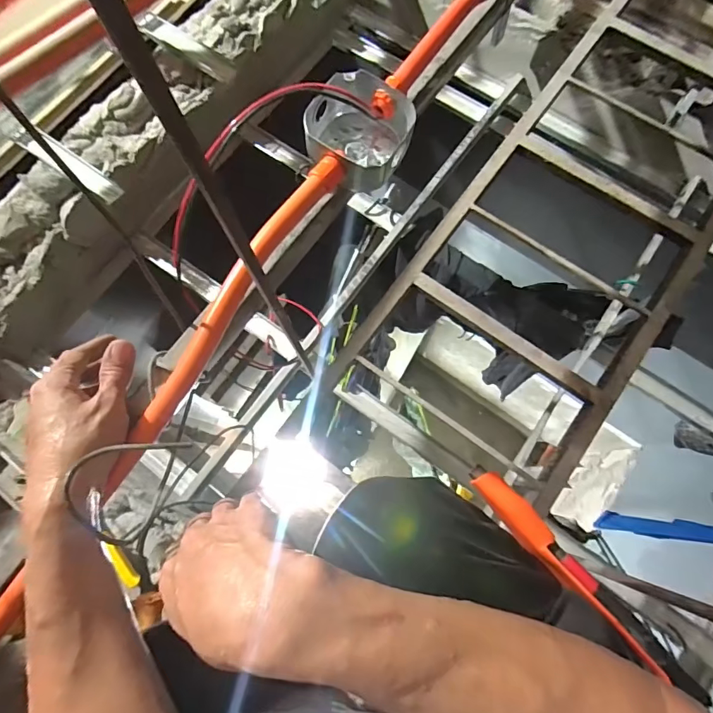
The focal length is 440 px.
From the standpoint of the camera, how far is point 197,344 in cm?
36.4

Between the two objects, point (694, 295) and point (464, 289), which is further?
point (694, 295)

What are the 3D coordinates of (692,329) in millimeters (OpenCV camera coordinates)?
(1509, -123, 1957)

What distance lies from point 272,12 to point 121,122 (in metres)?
0.50

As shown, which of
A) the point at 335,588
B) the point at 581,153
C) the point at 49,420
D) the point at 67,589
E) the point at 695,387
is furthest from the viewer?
the point at 695,387

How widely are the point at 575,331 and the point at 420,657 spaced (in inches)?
42.96

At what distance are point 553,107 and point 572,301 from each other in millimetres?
553

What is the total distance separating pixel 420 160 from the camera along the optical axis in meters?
1.76

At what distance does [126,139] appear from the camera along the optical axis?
3.496 feet

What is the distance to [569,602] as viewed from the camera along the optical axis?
33.3cm

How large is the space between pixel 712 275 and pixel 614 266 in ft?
1.69

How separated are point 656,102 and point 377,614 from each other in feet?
4.27

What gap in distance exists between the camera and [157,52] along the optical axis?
1.13 meters

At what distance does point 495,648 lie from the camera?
0.23 metres

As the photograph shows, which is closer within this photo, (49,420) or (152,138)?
(49,420)

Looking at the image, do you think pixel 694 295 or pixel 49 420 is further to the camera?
pixel 694 295

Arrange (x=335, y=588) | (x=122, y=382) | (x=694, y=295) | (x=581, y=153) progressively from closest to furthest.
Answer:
(x=335, y=588) < (x=122, y=382) < (x=581, y=153) < (x=694, y=295)

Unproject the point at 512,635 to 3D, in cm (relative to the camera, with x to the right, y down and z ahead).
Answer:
(8.7, 15.5, 24.2)

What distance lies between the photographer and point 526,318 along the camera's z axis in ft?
3.59

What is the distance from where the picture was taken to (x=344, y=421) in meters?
1.13

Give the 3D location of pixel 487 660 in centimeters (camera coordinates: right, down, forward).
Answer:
(6.8, 15.7, 22.5)

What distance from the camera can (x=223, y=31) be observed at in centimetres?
113.8

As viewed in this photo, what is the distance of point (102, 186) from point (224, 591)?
101.3 centimetres
